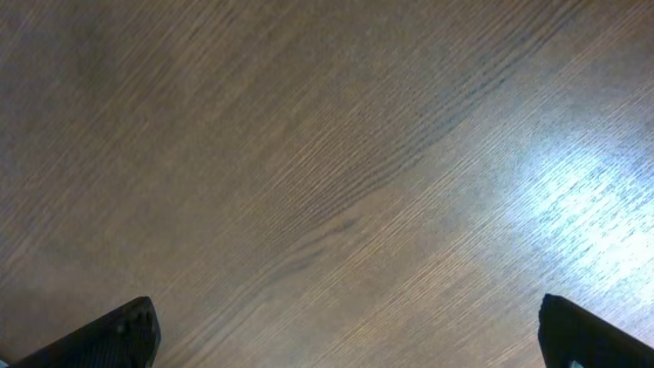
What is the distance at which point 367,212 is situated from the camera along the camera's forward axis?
0.306 m

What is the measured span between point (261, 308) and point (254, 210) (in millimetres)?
90

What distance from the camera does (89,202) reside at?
1.041ft

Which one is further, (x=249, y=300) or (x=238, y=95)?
(x=249, y=300)

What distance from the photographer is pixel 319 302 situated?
32.9 cm

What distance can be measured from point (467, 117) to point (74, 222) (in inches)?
12.95

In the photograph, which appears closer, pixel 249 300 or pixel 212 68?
pixel 212 68

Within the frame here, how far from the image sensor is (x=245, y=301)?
332 mm

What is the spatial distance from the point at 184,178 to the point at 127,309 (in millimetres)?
233

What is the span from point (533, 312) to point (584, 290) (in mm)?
45

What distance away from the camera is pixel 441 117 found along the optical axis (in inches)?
11.18

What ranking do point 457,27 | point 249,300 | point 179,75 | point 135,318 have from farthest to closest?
1. point 249,300
2. point 179,75
3. point 457,27
4. point 135,318

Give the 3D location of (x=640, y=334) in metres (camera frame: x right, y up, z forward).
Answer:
(0.272, -0.131, 0.319)

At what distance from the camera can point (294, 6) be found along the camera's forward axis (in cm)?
27.1

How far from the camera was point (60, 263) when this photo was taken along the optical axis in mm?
333

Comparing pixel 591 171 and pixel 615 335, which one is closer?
pixel 615 335

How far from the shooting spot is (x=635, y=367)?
0.061m

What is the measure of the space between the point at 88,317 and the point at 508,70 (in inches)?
15.99

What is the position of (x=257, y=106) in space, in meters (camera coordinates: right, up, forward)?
(-0.053, 0.059, 0.290)

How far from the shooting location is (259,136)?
296mm

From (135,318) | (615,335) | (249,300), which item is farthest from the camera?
(249,300)

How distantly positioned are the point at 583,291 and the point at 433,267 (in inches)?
5.10

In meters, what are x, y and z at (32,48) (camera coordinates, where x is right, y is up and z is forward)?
(-0.221, 0.102, 0.289)
